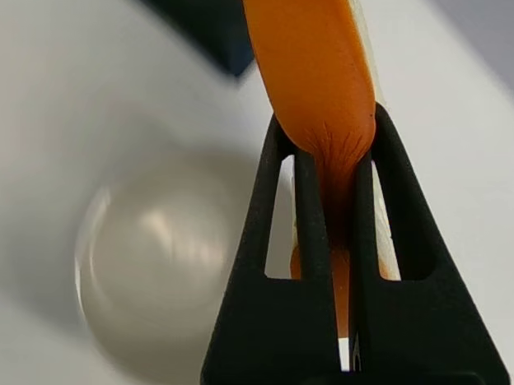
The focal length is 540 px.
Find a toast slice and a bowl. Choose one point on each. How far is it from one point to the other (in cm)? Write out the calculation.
Toast slice: pixel (311, 43), depth ≈ 11.0 cm
Bowl: pixel (158, 268), depth ≈ 28.5 cm
Gap in the image plane ≈ 11.3 cm
Depth gap = 28.5 - 11.0 = 17.5 cm
Total distance = √(gap in the image plane² + depth gap²) = √(11.3² + 17.5²) = 20.8 cm
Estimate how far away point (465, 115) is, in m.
0.44
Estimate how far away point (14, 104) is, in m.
0.27
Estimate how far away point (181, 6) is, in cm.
29.5
